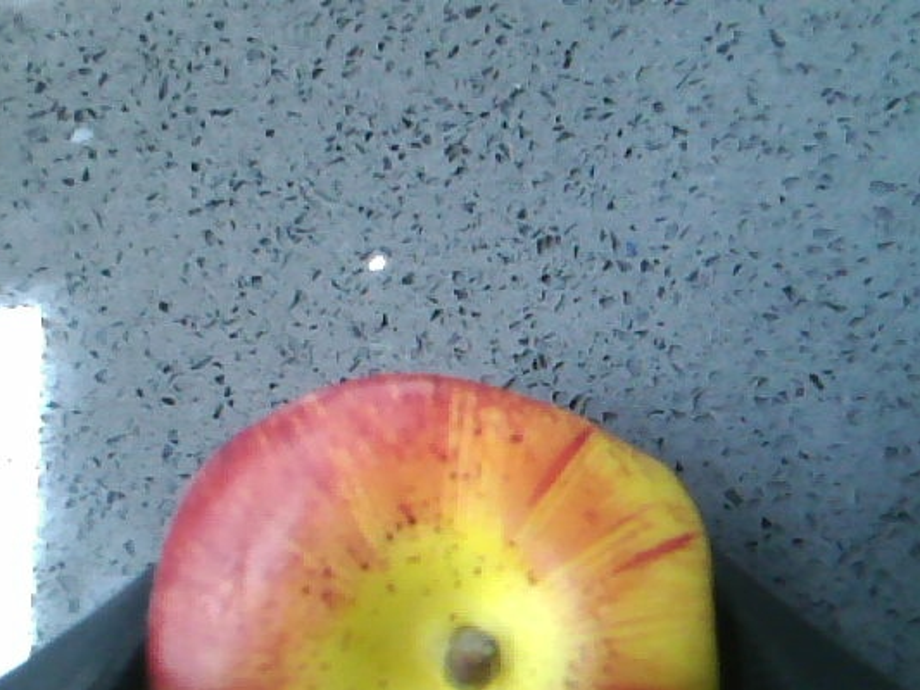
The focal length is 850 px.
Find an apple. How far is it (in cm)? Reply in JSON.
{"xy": [420, 516], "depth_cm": 8.8}
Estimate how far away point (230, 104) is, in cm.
17.0
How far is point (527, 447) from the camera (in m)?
0.089
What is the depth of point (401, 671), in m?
0.087
